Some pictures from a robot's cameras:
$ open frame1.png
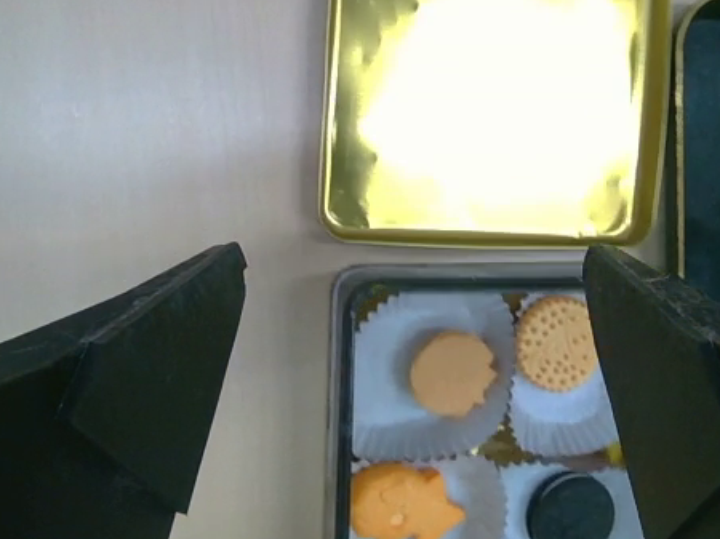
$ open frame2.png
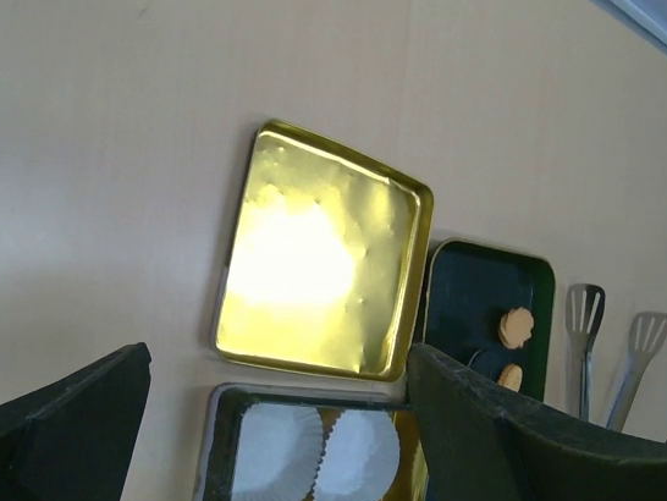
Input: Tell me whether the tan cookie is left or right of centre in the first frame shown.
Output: Right
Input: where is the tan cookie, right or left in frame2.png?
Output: Right
